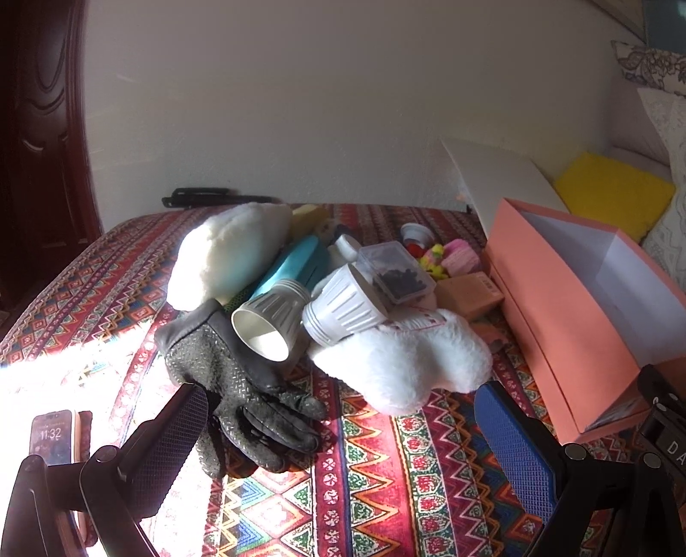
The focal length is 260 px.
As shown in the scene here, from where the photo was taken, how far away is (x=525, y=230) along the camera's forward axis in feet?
0.856

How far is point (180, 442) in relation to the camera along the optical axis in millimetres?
68

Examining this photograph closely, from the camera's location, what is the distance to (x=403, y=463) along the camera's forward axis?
180mm

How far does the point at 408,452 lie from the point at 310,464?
82 millimetres

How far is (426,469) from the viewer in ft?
0.562

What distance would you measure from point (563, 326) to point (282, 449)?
28.5cm

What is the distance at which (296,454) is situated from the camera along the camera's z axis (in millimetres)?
197

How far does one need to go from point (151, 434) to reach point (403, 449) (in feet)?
0.644

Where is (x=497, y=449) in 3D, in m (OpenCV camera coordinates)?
(0.055, 0.057, 0.070)

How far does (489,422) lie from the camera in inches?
3.18

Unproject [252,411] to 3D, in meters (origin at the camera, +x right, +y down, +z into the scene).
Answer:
(-0.070, 0.099, 0.190)

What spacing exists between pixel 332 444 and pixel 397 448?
0.056 m

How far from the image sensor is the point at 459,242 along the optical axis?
1.319 ft

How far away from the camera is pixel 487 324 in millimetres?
310

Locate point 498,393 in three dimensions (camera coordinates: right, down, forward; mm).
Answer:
(59, 40, 83)

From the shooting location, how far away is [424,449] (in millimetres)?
188
